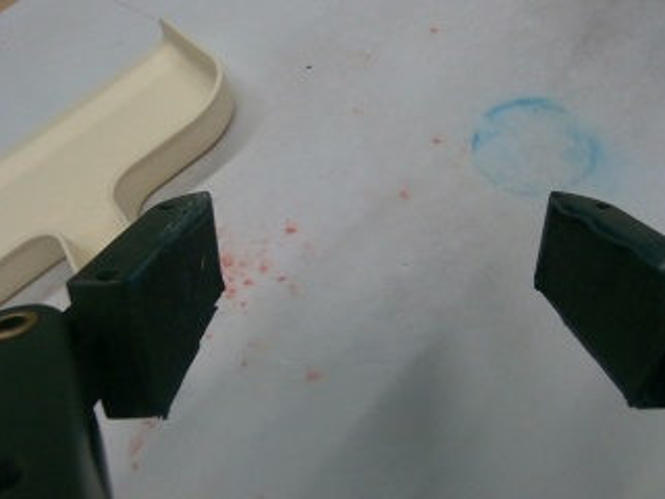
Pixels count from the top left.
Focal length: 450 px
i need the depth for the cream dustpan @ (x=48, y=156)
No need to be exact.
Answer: 24 cm
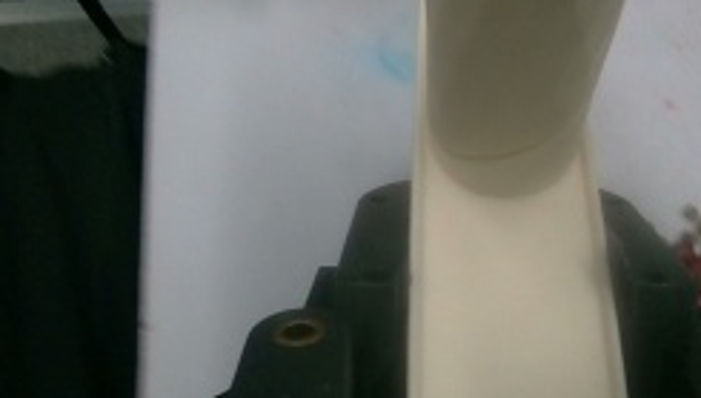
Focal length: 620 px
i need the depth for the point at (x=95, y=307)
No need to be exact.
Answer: 25 cm
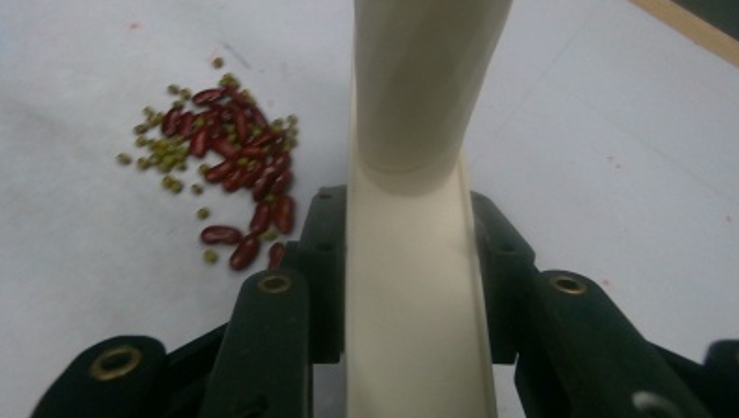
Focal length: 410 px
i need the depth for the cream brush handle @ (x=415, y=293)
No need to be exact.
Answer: 8 cm
